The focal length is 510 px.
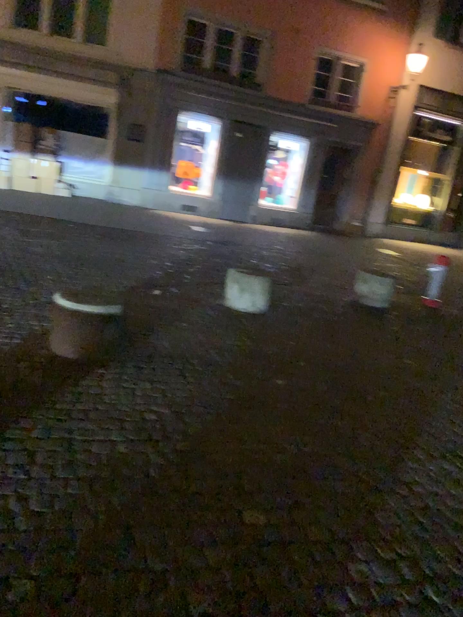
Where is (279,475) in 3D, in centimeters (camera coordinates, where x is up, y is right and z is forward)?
(-82, 23, 242)

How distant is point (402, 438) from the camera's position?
3018 mm

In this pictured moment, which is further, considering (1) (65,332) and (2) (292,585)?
(1) (65,332)

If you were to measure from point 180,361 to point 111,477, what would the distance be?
58.7 inches

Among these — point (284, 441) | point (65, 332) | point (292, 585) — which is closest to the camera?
point (292, 585)

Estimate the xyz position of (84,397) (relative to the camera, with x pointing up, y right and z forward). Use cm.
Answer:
(-54, -82, 287)

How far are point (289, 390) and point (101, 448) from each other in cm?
147

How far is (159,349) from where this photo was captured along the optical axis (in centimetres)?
380

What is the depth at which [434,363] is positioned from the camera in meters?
4.60

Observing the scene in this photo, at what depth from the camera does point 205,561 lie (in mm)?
1803

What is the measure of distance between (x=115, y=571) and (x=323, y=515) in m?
0.90

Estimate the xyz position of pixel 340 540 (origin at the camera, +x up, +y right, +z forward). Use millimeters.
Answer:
(-942, 432, 2021)

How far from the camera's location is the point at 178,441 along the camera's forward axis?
257 centimetres

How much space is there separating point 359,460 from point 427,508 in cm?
42

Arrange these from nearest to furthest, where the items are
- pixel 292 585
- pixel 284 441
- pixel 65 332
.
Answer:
pixel 292 585 < pixel 284 441 < pixel 65 332

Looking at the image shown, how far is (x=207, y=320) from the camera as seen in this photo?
185 inches

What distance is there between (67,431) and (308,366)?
2.06 meters

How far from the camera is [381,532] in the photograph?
2.10 meters

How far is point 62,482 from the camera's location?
6.93 ft

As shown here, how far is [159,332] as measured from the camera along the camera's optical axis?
4.16m

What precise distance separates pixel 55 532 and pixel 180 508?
49cm
